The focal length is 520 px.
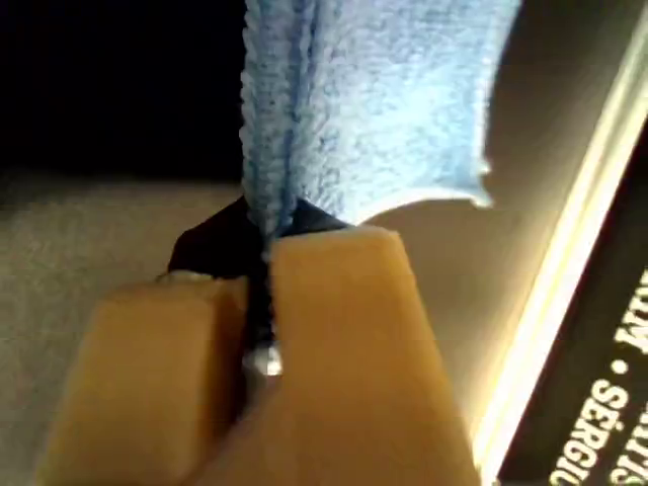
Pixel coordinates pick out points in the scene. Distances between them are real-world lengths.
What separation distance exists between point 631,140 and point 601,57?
91 mm

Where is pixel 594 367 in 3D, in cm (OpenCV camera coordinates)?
(23.7, 9.3, 47.3)

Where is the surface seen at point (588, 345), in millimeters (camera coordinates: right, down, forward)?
(231, 74, 473)

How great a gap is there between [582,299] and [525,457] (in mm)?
180

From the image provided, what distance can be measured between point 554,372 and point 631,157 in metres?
0.207

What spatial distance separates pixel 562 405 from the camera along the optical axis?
1.637ft

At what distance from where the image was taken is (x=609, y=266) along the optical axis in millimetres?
445

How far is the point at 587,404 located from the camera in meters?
0.484

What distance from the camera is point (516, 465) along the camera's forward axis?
0.543m

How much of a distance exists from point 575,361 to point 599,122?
223 mm

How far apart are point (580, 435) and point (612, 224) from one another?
0.666 feet

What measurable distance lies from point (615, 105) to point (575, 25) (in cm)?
8.7

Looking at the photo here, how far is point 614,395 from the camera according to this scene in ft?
1.534

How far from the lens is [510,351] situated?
1.444ft

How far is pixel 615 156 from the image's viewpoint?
1.311 feet

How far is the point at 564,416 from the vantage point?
1.639ft

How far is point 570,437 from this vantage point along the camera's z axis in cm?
50.0

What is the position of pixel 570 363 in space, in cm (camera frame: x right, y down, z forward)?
(22.1, 9.3, 48.7)

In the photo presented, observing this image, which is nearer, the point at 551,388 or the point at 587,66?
the point at 587,66
